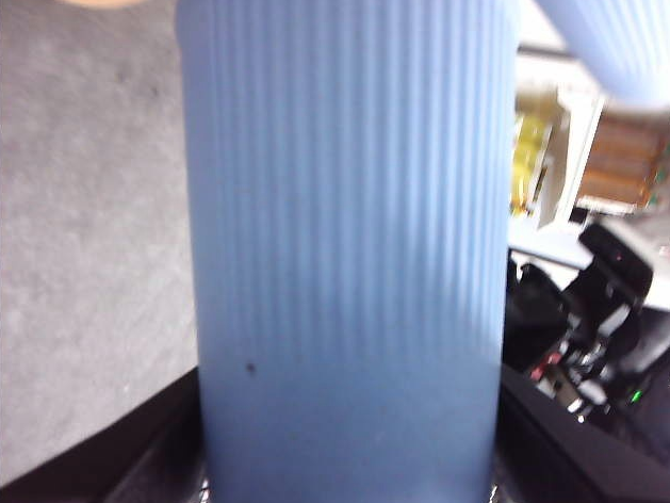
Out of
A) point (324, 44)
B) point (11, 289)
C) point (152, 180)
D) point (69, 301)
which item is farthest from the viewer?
point (152, 180)

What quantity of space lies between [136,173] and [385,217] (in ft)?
0.79

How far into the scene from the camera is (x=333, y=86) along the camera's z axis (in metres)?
0.07

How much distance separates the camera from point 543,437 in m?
0.09

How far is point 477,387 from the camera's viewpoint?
0.09 metres

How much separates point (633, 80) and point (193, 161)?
188 mm

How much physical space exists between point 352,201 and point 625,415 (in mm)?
336

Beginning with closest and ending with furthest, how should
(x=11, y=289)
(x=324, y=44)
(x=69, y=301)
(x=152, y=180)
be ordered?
1. (x=324, y=44)
2. (x=11, y=289)
3. (x=69, y=301)
4. (x=152, y=180)

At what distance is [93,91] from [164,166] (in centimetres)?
6.6

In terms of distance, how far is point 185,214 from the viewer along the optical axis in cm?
32.9

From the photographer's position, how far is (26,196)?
0.22 m

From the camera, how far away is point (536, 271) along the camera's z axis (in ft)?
1.04

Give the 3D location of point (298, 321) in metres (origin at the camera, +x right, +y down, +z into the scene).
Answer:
(-0.006, 0.011, 0.076)

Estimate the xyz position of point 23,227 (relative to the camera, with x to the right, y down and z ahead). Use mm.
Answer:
(-143, -11, 228)

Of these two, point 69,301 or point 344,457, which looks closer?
point 344,457

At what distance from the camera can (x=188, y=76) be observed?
8.0 centimetres

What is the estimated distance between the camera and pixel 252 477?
0.270ft

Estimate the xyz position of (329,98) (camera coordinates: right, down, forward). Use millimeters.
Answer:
(-1, -22, 71)

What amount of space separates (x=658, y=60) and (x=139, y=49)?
0.780 ft

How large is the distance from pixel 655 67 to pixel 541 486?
17.0 centimetres

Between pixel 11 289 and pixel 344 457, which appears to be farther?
pixel 11 289

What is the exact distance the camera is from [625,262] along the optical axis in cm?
28.4

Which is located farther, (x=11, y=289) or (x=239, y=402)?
(x=11, y=289)
